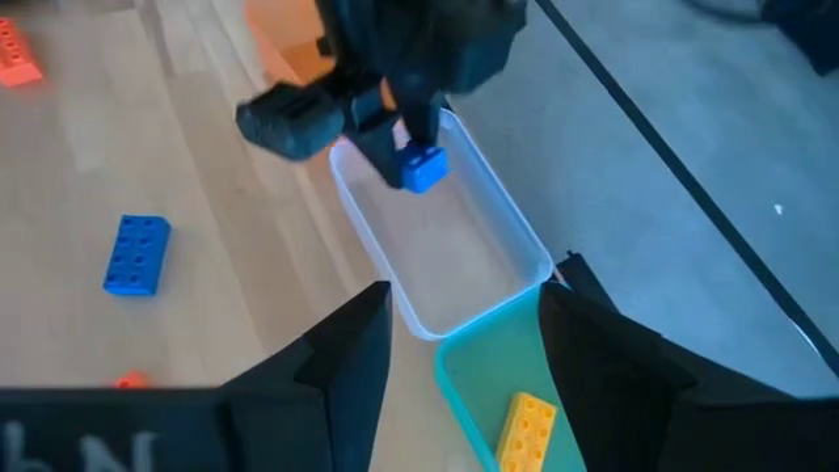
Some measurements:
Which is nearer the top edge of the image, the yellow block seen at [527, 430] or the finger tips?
The finger tips.

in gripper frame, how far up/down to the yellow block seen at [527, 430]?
Down 8.3 inches.

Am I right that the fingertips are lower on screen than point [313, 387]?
No.

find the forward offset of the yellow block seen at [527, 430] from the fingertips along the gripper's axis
6.6 inches.

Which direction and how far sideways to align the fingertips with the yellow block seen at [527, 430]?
Right 3.0 inches.

